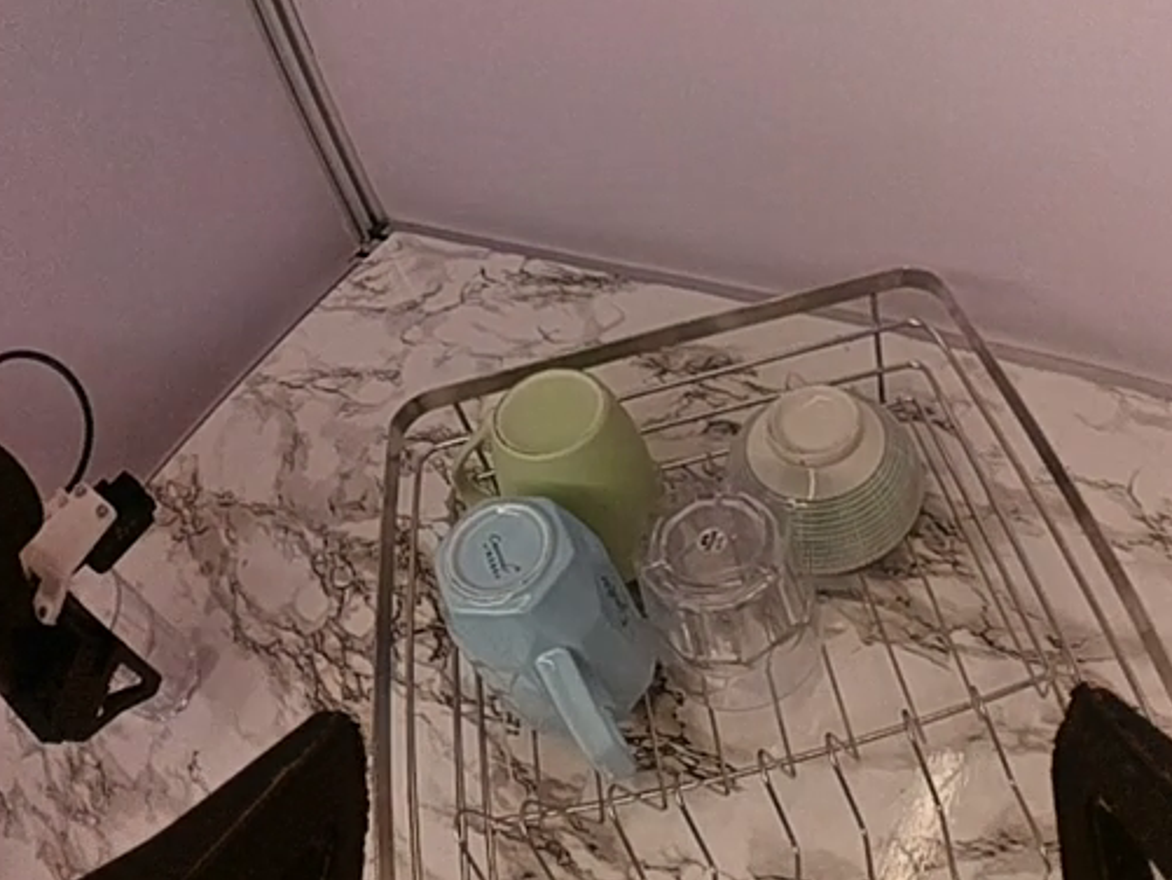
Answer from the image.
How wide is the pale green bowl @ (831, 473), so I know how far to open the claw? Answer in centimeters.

9.9 centimeters.

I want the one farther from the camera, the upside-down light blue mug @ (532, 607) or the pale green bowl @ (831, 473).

The pale green bowl.

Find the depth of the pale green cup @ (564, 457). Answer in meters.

0.356 meters.

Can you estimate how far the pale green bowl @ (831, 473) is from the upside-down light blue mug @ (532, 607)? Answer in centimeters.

16.4 centimeters.

